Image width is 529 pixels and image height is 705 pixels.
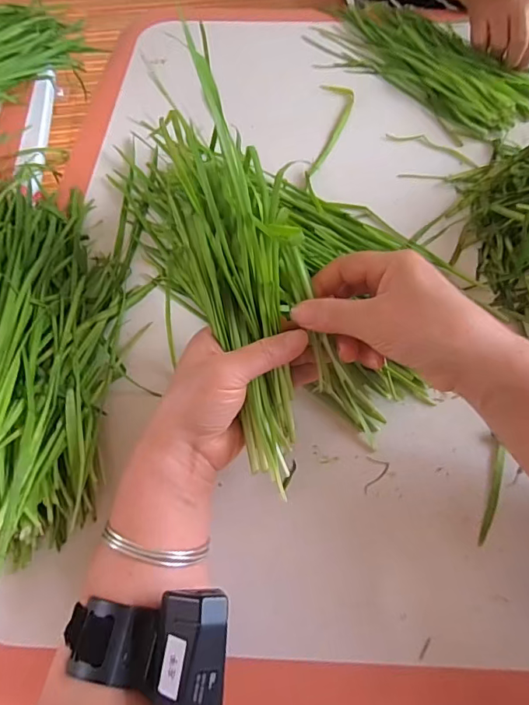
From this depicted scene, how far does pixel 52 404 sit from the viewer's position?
34.6 centimetres

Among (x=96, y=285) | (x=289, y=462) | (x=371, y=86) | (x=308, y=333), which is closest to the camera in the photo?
(x=308, y=333)

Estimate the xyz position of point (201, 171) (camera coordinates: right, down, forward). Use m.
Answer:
(-0.042, -0.122, 0.310)

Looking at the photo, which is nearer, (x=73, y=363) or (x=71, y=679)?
(x=71, y=679)

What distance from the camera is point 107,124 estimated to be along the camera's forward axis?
54.0 centimetres

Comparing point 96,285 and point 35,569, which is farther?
point 96,285

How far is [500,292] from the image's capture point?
41.8cm

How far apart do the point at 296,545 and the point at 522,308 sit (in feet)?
0.91

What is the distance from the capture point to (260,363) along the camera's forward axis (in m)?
0.30

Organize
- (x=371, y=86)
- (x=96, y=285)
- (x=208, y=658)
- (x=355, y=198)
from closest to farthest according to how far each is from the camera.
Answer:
(x=208, y=658), (x=96, y=285), (x=355, y=198), (x=371, y=86)

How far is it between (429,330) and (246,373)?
11.2 centimetres

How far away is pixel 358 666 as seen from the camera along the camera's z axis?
1.023ft

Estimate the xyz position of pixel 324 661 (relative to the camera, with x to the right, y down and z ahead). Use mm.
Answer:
(39, 201, 315)

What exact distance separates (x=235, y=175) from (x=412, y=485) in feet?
0.83

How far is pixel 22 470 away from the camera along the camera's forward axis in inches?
12.02

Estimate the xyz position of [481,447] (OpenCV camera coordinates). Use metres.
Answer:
(0.166, 0.071, 0.359)

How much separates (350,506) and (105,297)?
0.891 feet

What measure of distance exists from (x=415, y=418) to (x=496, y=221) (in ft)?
0.69

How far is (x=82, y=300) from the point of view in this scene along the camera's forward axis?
0.40 meters

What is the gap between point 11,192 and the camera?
45.2 cm

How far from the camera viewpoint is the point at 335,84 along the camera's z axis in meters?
0.56

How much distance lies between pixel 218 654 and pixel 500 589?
200mm

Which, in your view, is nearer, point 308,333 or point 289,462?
point 308,333
